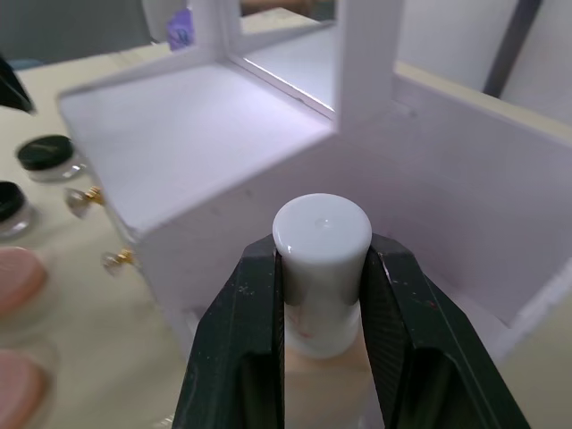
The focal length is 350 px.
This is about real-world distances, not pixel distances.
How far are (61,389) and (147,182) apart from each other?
147 mm

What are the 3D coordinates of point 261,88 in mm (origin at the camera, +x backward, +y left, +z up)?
(-240, 18, 84)

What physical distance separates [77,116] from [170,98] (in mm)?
57

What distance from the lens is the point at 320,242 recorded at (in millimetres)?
80

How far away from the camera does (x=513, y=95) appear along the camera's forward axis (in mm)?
607

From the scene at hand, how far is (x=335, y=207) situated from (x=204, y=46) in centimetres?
23.3

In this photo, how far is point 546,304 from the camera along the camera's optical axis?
0.112 m

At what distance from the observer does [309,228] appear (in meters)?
0.083

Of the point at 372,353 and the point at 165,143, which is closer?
the point at 372,353

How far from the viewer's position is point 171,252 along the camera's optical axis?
0.491ft

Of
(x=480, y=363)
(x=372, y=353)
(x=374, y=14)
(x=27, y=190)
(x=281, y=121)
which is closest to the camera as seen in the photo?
(x=480, y=363)

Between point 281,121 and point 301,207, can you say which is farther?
point 281,121

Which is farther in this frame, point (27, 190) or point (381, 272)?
point (27, 190)

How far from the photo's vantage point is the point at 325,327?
9.3 cm

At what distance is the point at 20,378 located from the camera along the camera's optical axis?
208 millimetres

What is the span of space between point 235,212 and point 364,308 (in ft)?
0.284

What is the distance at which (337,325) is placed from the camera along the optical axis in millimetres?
94

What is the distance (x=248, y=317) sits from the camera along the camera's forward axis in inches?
2.48

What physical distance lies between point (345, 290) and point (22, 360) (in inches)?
9.17

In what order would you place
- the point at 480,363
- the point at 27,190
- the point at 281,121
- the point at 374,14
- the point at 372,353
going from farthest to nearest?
the point at 27,190 > the point at 281,121 > the point at 374,14 > the point at 372,353 > the point at 480,363

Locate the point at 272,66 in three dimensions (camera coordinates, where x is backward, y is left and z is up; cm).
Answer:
(-26.8, 1.1, 11.0)

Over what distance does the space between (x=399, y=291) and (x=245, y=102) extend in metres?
0.186

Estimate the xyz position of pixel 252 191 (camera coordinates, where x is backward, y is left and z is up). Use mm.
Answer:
(-160, 16, 9)
